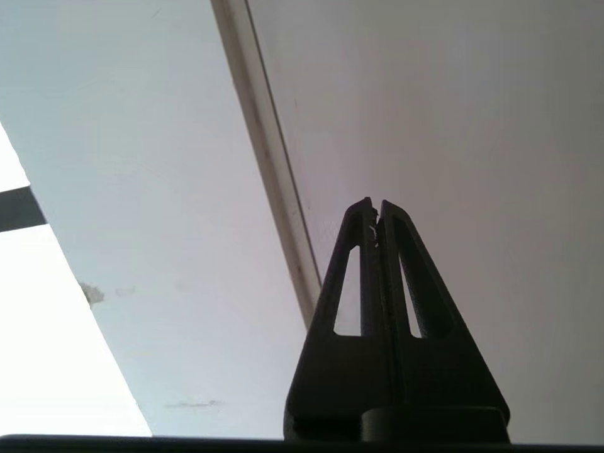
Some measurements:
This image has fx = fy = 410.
Can you tell how far pixel 112,197 is from the camera? Answer: 27.4 inches, roughly.
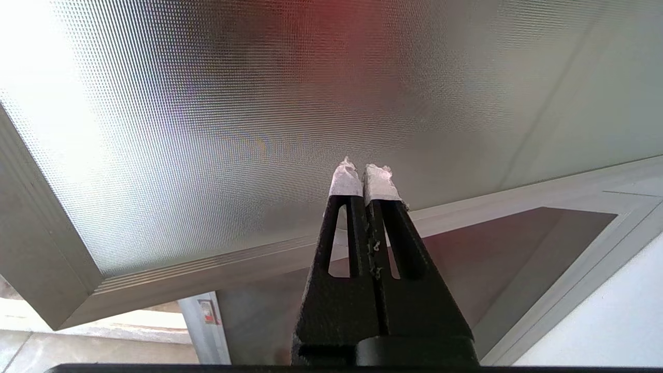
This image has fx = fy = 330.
Can you tell how far pixel 531,292 is from the camera? Answer: 21.4 inches, roughly.
